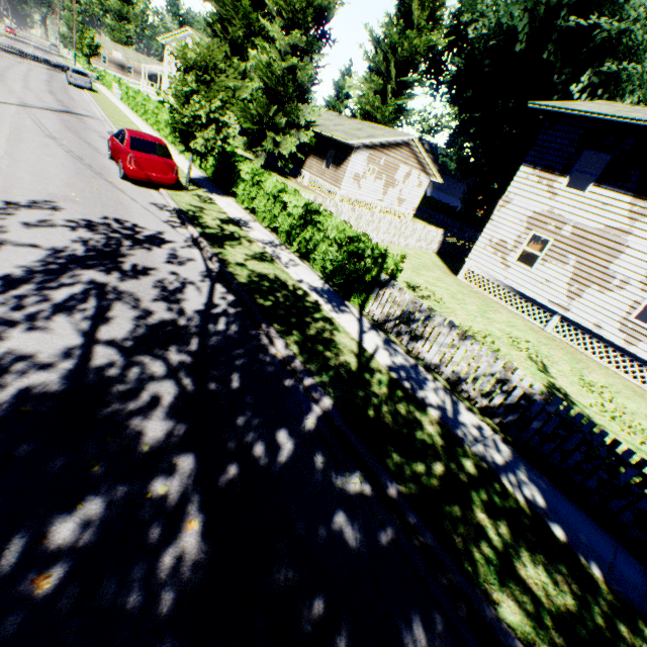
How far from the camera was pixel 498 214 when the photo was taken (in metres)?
16.1

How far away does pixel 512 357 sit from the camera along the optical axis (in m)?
10.6

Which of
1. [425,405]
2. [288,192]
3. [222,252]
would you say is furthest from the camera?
[288,192]

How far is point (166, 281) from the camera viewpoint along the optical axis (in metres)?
7.18

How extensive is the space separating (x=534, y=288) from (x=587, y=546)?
42.0ft

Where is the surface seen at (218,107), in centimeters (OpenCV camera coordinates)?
(-389, -803, 1204)

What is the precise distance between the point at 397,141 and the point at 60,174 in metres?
24.0

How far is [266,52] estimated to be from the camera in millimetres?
24672

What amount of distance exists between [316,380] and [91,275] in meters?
4.91

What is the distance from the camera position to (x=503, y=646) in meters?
3.32

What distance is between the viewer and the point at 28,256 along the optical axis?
6.21 metres

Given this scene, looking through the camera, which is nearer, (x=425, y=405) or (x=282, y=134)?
(x=425, y=405)

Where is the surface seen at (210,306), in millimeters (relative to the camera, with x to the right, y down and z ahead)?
(-2419, -358, 6941)

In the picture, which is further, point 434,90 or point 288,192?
point 434,90

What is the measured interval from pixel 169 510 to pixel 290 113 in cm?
2944

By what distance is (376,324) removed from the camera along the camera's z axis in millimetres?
8844

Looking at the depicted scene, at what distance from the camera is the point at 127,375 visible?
464 centimetres

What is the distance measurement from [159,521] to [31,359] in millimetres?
2905

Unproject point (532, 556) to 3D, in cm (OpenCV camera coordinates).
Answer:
(276, 308, 427)

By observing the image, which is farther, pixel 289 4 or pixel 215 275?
pixel 289 4

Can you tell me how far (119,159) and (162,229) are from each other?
5.23 m

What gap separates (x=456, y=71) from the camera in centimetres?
2928

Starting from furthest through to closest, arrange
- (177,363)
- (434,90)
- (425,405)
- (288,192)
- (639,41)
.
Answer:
(434,90) > (639,41) > (288,192) > (425,405) > (177,363)
